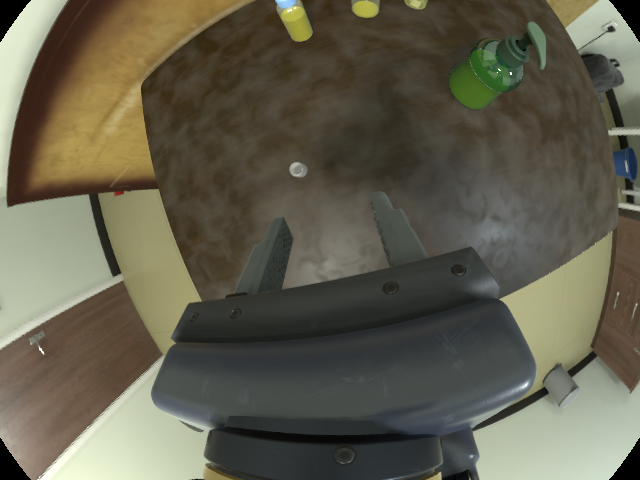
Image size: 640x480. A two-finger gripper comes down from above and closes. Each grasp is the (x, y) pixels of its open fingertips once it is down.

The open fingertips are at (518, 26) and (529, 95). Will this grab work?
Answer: Yes

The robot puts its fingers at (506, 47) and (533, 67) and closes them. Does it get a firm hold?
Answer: Yes

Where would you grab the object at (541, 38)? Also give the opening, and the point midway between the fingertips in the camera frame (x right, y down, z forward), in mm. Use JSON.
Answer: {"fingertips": [[501, 43], [536, 65]], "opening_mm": 42, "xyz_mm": [177, -164, 92]}

